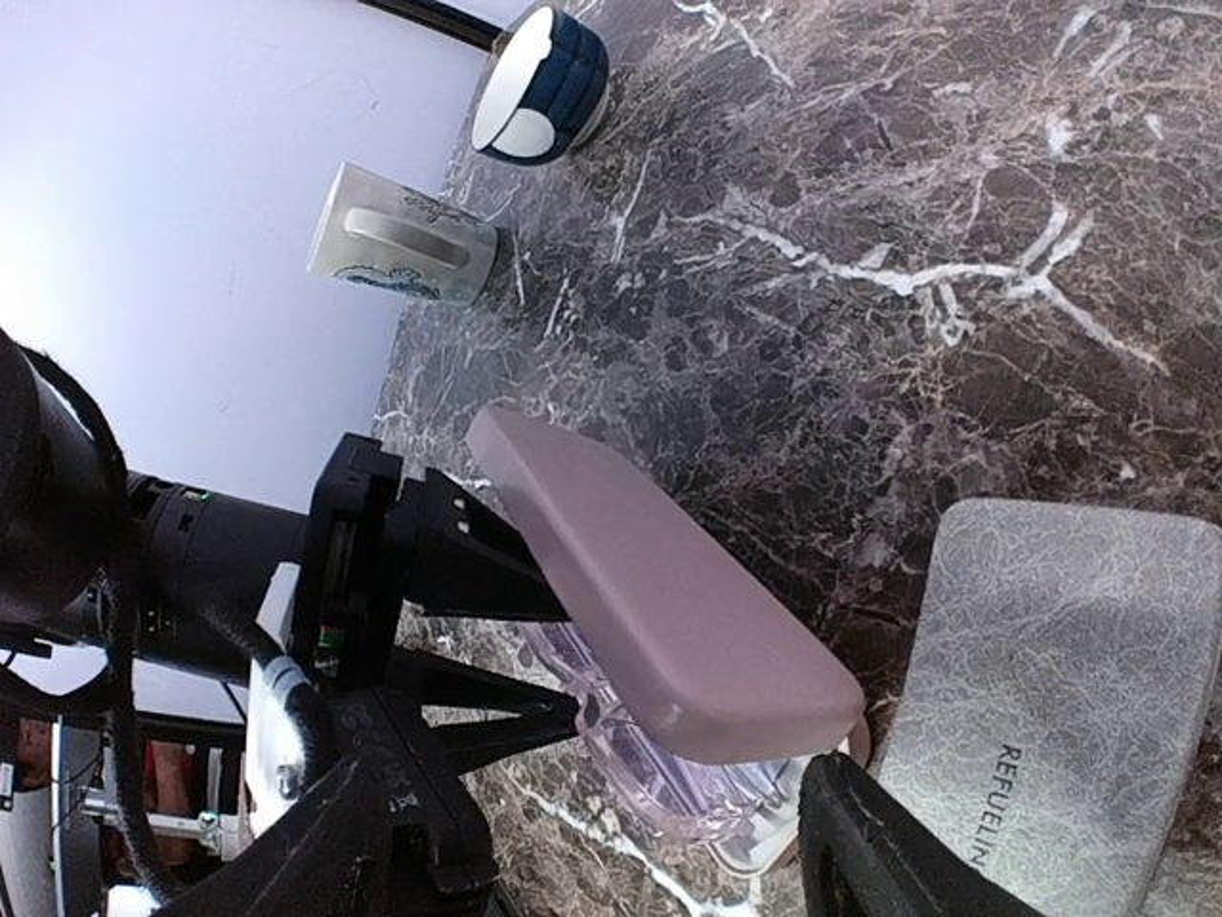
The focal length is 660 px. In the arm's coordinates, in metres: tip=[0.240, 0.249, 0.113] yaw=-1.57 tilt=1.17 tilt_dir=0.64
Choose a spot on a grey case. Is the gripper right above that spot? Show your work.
Grey case: at (1041, 746)
Going straight down, the gripper lands at: (924, 736)
Error right in the image ≈ 0.045 m
Error up in the image ≈ -0.002 m
Image right, in the arm's axes = (cos(yaw), sin(yaw)) = (cos(-1.57), sin(-1.57)) = (0.001, -1.000)
Image up, in the arm's axes = (-sin(yaw), cos(yaw)) = (1.000, 0.001)
Move = error right × image right + error up × image up = 0.045 × (0.001, -1.000) + (-0.002) × (1.000, 0.001) = (-0.002, -0.045) m
Target = tip + move = (0.240, 0.249) + (-0.002, -0.045) = (0.238, 0.204) m
Length of the move = √((-0.002)² + (-0.045)²) = 0.045 m
Lined up (within 0.02 m)? 0.045 ≥ 0.02, so no
